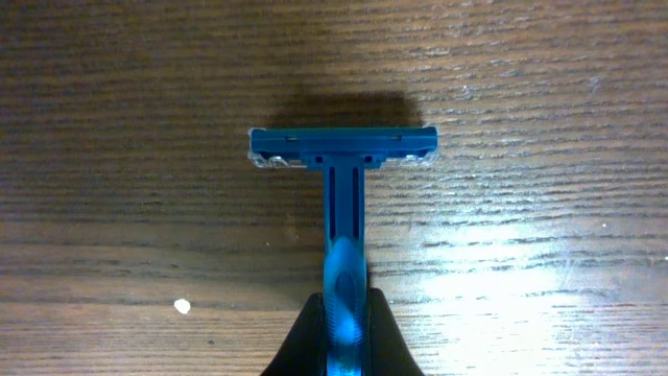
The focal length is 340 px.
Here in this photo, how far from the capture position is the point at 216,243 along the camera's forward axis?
0.319 feet

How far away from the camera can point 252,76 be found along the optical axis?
8.2 cm

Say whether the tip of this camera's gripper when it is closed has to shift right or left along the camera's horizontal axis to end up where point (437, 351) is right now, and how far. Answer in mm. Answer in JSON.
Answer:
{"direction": "right", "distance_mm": 34}

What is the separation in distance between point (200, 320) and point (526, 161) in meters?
0.105

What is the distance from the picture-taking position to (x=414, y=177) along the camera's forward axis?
0.089m

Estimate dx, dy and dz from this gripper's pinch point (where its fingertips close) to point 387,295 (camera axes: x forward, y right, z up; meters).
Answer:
(0.006, 0.017, 0.003)

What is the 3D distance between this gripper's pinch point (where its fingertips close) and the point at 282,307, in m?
0.017

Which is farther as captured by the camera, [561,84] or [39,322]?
[39,322]

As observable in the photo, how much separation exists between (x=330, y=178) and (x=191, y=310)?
0.064 m

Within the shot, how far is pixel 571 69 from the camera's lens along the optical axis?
0.260 feet

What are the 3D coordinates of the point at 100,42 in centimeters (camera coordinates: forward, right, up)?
(8.0, -5.5, 3.5)

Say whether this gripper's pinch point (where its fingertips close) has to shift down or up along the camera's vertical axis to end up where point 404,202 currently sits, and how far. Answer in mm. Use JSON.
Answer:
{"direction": "up", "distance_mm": 31}

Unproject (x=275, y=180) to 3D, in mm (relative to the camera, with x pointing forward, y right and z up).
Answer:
(90, -15, 2)

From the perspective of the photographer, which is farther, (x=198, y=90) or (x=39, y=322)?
(x=39, y=322)

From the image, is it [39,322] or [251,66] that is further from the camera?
[39,322]

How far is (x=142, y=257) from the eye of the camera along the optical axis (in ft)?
0.326

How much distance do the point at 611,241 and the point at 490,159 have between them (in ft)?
0.144

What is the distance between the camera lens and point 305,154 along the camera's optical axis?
0.259 ft

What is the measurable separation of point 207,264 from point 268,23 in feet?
0.223

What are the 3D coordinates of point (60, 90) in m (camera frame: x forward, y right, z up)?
(0.084, -0.068, 0.024)

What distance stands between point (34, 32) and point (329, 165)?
3.03 inches

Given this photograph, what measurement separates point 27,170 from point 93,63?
0.037m

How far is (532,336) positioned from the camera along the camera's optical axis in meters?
0.105

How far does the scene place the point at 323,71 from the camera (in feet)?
0.266

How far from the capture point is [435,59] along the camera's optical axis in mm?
79
